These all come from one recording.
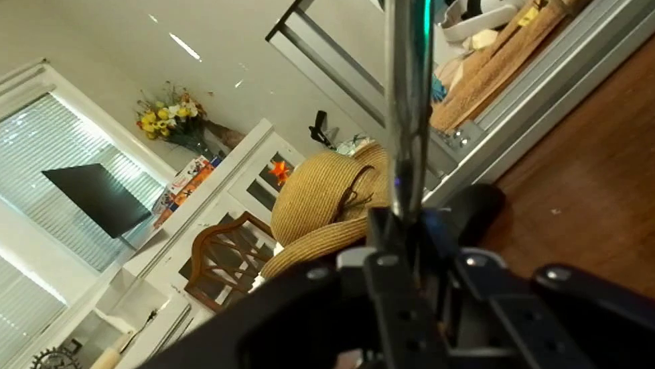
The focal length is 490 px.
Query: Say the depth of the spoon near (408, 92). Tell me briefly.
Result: The depth of the spoon near (408, 92) is 0.14 meters.
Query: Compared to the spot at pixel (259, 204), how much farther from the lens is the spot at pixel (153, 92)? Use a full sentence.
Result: The spot at pixel (153, 92) sits deeper in the scene than the spot at pixel (259, 204), by 0.46 meters.
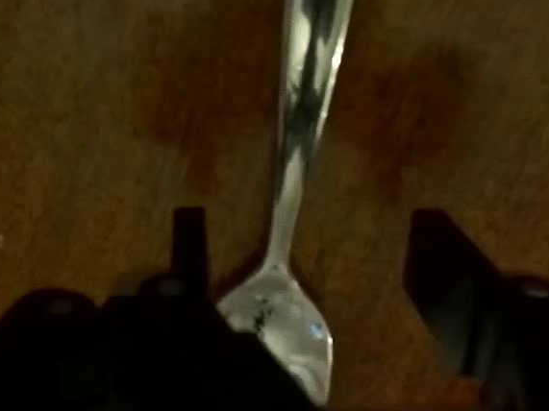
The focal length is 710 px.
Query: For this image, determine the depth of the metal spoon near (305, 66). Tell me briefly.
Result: The metal spoon near (305, 66) sits 0.17 meters from the camera.
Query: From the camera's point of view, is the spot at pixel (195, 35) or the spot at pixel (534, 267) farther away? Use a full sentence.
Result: Between the spot at pixel (195, 35) and the spot at pixel (534, 267), the one that lies farther from the camera is the spot at pixel (534, 267).
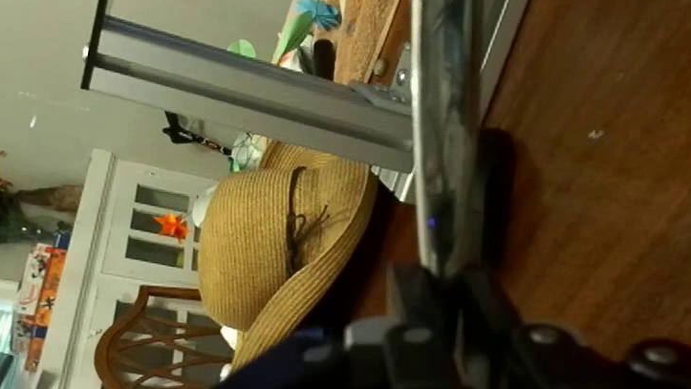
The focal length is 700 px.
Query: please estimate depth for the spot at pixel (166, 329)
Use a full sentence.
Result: In camera coordinates, the spot at pixel (166, 329) has a depth of 1.92 meters.
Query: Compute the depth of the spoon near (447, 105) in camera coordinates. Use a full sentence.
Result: From the look of it, the spoon near (447, 105) is 0.15 meters from the camera.
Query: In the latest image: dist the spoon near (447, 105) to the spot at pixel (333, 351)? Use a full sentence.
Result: The vector from the spoon near (447, 105) to the spot at pixel (333, 351) has a length of 0.06 meters.
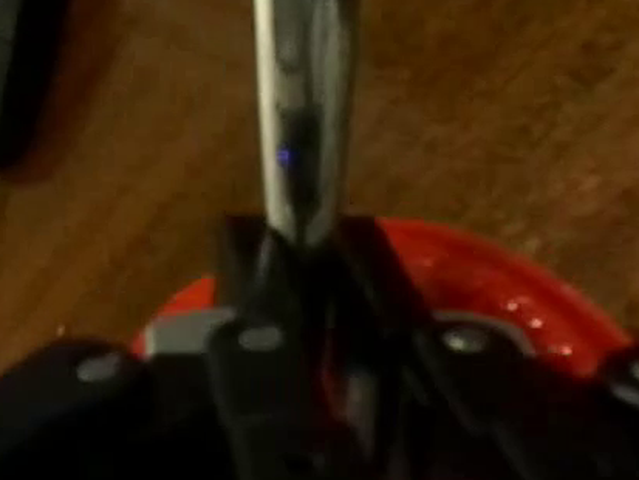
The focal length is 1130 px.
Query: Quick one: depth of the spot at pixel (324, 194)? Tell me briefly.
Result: The depth of the spot at pixel (324, 194) is 0.16 meters.
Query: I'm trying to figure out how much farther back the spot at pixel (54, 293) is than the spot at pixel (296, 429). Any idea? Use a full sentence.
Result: Along the optical axis, the spot at pixel (54, 293) lies beyond the spot at pixel (296, 429) by 0.25 meters.
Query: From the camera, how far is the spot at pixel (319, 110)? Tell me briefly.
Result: The depth of the spot at pixel (319, 110) is 0.15 meters.
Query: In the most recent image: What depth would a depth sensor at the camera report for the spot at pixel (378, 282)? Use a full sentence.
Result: The image puts the spot at pixel (378, 282) at a depth of 0.15 meters.
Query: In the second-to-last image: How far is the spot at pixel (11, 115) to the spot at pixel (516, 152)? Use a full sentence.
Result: The distance separating the spot at pixel (11, 115) and the spot at pixel (516, 152) is roughly 2.08 meters.
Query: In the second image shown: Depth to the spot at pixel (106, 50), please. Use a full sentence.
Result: Along the camera's viewing axis, the spot at pixel (106, 50) is 0.17 meters out.
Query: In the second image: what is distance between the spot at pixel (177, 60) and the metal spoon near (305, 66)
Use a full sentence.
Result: The estimated distance from the metal spoon near (305, 66) to the spot at pixel (177, 60) is 0.03 meters.
